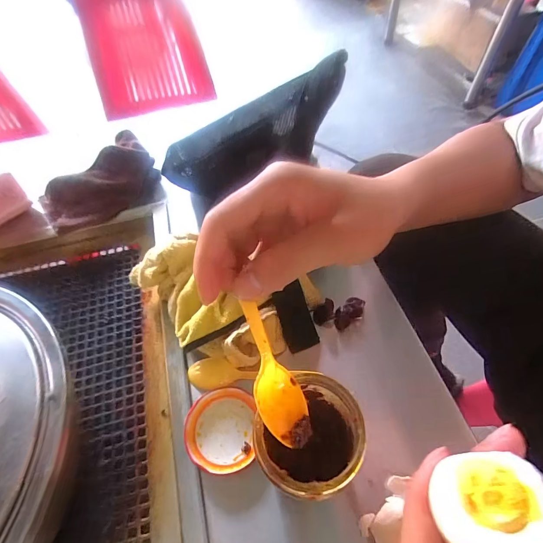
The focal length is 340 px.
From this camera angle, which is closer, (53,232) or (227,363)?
(227,363)

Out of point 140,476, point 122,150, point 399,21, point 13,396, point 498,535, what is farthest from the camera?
point 399,21

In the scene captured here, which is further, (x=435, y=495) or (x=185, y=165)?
(x=185, y=165)

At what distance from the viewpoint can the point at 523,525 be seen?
0.386 ft

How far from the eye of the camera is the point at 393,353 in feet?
1.649

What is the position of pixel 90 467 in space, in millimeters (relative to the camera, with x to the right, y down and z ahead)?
(-170, 184, 316)

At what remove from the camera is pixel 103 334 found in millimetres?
389

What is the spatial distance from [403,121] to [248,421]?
1.536m

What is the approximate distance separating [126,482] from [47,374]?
135 mm

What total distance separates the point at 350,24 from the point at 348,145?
0.698 metres

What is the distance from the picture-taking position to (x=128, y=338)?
0.383 meters

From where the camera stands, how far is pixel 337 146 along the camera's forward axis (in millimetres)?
1368

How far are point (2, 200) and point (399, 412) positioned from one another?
2.042 feet

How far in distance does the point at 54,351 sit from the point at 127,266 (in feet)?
0.642

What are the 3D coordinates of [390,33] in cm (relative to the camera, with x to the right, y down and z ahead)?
(52.2, -104.9, 147.8)

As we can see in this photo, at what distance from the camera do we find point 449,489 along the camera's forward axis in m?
0.134

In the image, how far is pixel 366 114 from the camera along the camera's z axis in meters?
1.381

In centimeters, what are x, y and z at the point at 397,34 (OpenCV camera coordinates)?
(58.0, -109.6, 155.0)

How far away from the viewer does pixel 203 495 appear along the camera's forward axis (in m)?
0.281

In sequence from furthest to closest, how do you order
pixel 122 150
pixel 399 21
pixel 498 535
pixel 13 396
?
pixel 399 21, pixel 122 150, pixel 13 396, pixel 498 535

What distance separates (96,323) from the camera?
1.306 ft

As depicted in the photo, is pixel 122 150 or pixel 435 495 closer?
pixel 435 495

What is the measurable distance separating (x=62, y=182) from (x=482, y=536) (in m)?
0.547
